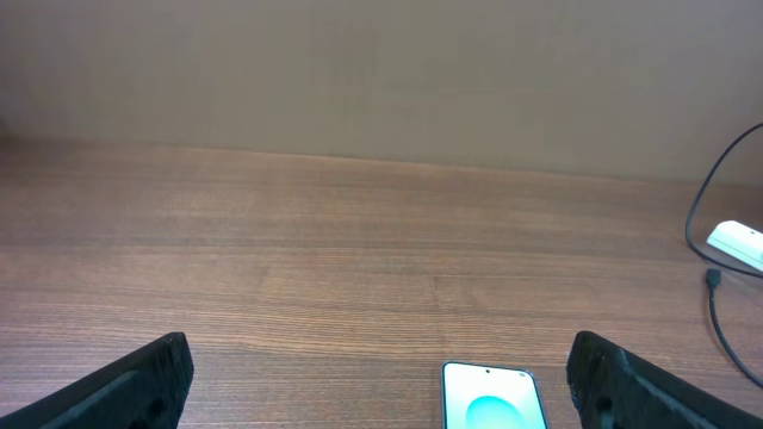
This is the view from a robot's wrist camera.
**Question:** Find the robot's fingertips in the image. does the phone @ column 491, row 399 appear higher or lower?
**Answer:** lower

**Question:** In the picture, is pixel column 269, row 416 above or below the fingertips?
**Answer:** below

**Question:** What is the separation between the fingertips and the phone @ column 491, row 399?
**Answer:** 8.3 inches

